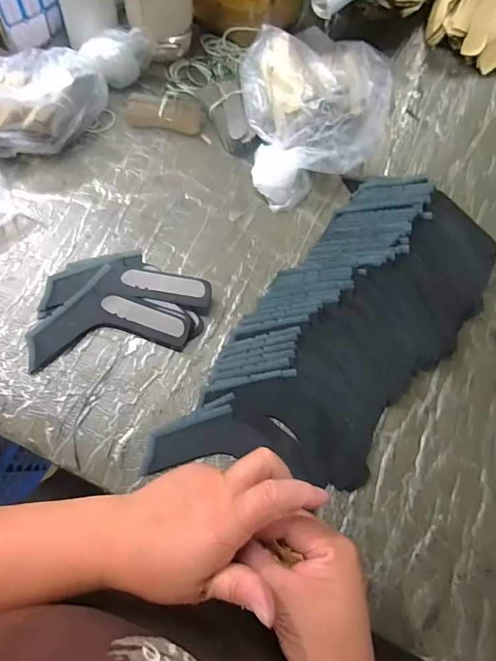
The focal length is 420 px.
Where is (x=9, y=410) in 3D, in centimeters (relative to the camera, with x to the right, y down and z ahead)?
(-21.8, 7.2, 36.7)

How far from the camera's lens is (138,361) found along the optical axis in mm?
400

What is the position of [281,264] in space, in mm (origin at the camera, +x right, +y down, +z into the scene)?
(33, -72, 450)

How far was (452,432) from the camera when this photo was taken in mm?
412

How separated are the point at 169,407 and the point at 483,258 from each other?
35.2 centimetres

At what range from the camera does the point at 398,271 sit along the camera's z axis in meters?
0.43

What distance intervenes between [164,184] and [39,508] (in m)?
0.35

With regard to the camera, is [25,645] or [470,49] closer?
[25,645]

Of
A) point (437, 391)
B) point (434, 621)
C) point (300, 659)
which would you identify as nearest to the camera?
point (300, 659)

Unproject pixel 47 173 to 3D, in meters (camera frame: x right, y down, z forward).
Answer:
(-0.229, -0.179, 0.453)

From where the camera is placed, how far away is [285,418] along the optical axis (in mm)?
391

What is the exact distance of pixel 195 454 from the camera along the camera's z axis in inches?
14.79

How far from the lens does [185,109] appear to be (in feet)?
1.57

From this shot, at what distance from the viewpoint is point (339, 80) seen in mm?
445

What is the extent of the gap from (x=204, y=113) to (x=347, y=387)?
0.35 m

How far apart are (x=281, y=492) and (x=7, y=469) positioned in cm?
73.6

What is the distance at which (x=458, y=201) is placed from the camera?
499 mm

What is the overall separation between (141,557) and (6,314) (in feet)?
0.89

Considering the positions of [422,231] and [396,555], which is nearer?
[396,555]

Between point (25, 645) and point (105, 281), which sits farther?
point (105, 281)

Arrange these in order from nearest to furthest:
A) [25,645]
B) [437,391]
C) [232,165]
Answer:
[25,645] < [437,391] < [232,165]

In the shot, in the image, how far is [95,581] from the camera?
263mm

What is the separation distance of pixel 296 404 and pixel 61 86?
0.41 meters
